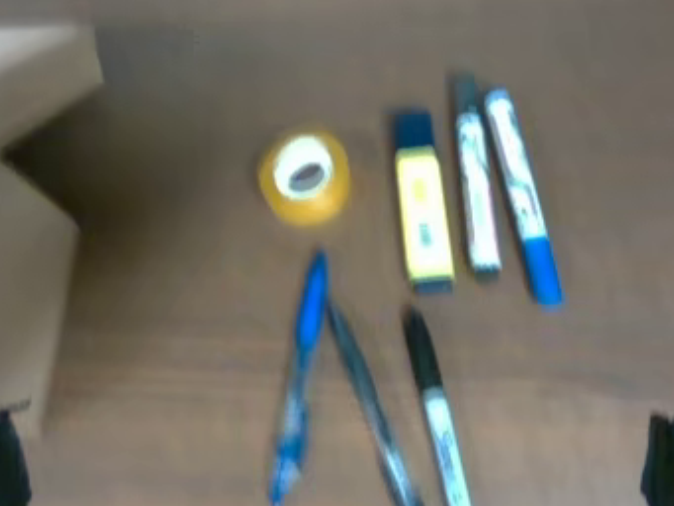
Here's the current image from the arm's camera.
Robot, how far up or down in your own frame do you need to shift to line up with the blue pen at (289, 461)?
down by 19.1 centimetres

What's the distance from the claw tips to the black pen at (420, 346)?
26.7 centimetres

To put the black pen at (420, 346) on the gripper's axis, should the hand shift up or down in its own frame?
down

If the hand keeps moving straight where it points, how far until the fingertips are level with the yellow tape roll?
29.6 centimetres

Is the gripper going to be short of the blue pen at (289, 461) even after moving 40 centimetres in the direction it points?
no

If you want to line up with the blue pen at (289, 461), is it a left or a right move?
left

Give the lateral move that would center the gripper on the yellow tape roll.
left by 2.5 centimetres

